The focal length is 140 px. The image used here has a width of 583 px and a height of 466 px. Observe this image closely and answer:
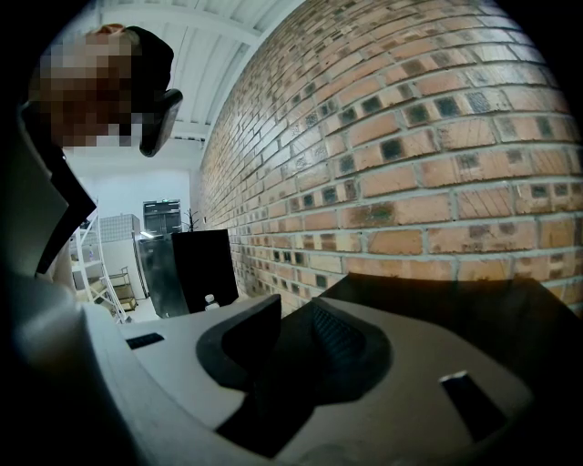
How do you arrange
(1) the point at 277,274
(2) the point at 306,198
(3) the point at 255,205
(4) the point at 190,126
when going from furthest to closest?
(4) the point at 190,126 → (3) the point at 255,205 → (1) the point at 277,274 → (2) the point at 306,198

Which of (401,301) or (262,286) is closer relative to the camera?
(401,301)

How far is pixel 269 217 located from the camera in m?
0.57

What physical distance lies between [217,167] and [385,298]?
1497 millimetres

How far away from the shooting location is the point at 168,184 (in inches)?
101.76

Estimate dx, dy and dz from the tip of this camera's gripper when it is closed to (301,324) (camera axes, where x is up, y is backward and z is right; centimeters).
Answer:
(-7.2, -5.1, 1.8)

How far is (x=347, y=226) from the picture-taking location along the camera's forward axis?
0.32m

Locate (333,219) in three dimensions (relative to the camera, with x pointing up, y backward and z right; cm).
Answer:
(2.4, -34.5, 10.7)

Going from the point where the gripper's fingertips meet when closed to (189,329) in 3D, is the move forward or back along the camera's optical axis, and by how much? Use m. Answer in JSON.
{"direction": "back", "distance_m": 0.051}

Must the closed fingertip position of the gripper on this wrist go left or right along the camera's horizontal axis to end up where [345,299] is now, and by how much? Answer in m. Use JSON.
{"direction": "right", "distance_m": 0.091}

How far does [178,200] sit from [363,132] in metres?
4.02

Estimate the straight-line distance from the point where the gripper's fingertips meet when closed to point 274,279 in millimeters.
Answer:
529

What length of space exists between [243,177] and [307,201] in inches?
19.56

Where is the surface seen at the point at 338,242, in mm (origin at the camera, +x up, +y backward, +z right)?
(-35, -342, 118)

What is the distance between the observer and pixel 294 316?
176 millimetres

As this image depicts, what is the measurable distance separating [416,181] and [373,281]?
0.21 metres

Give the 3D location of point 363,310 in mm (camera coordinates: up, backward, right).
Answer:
(-56, -80, 49)

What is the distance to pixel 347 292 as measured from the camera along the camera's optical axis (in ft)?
0.71

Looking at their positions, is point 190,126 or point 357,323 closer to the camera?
point 357,323

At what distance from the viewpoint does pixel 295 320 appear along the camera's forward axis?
16.6 cm

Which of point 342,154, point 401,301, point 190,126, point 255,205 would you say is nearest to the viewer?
point 401,301

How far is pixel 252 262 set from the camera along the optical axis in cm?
75.0

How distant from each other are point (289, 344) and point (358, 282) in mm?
181

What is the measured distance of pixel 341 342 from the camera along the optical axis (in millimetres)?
68

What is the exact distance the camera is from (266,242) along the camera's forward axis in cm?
60.9

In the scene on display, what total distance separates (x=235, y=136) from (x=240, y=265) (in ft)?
2.94

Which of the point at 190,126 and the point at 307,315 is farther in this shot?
the point at 190,126
